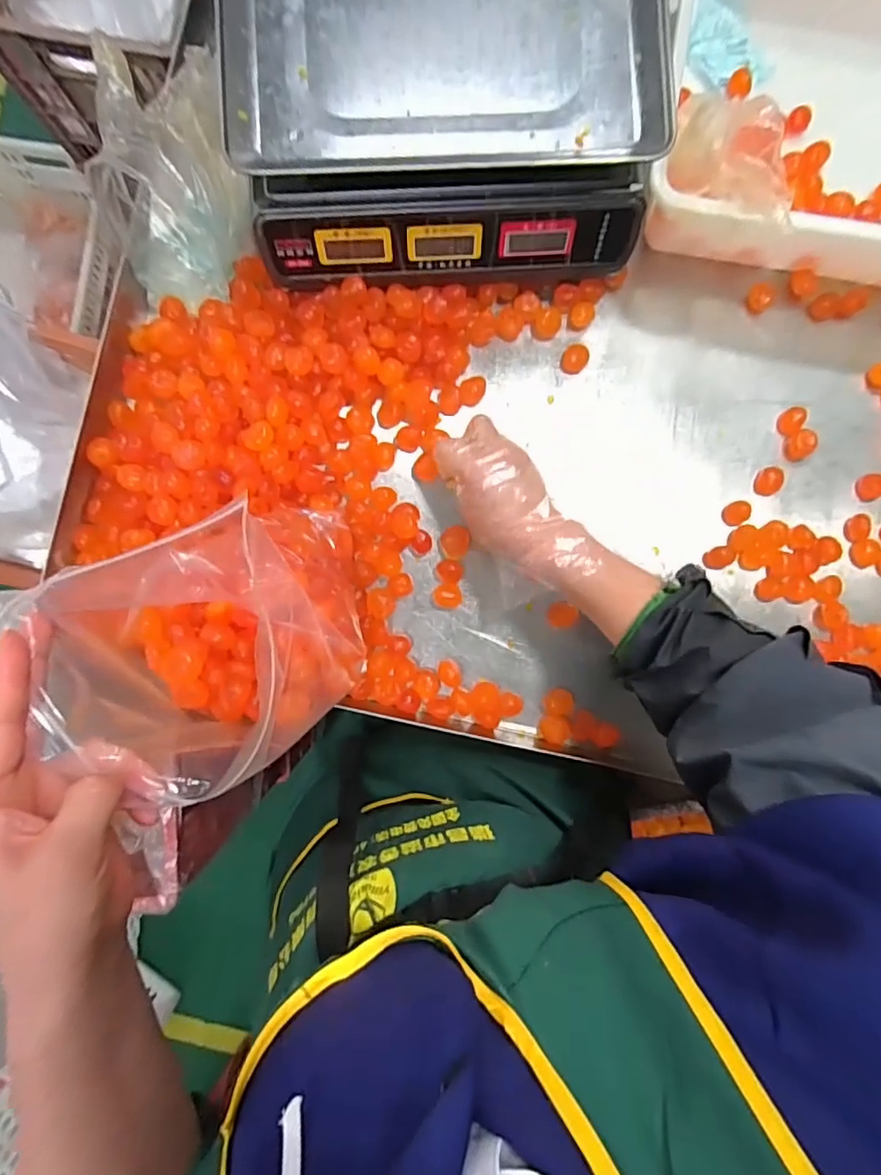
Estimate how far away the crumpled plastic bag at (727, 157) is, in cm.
42.9
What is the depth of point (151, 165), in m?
0.44
